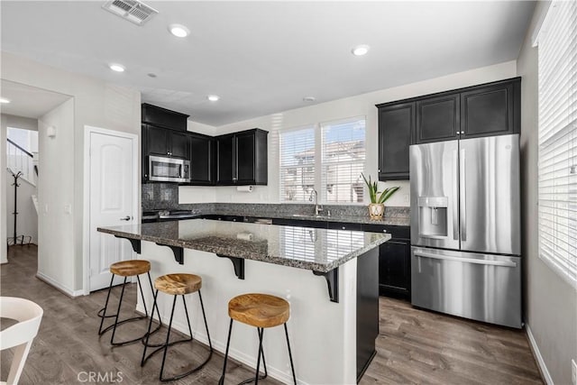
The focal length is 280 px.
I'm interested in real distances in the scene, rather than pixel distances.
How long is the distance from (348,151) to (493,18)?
7.50ft

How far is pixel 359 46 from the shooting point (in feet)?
9.14

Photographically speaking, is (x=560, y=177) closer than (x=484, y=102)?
Yes

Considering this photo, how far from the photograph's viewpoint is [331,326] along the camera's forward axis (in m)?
1.65

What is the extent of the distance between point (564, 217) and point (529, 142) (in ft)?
3.89

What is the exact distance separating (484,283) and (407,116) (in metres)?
1.97

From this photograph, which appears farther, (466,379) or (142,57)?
(142,57)

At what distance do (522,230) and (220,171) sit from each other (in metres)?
4.60

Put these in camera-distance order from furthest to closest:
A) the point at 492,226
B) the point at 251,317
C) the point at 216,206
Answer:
the point at 216,206, the point at 492,226, the point at 251,317

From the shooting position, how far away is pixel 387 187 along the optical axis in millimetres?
3951

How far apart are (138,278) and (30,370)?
0.90 m

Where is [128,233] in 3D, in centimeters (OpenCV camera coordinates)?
(-121, 31, 214)

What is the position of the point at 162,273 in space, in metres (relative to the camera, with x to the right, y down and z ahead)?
(-1.18, 0.76, 2.66)

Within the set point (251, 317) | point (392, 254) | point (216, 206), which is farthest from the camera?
point (216, 206)

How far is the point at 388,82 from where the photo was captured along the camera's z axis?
3697 millimetres

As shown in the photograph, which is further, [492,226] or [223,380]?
[492,226]

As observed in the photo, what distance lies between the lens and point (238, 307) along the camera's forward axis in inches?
62.8

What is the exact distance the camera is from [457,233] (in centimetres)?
282

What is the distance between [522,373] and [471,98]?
2488 millimetres

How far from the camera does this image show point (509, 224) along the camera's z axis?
102 inches

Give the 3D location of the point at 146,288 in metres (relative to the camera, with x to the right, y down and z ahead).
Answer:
(-1.41, 0.95, 2.82)

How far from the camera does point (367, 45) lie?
277cm

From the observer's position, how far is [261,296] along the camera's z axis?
177 centimetres
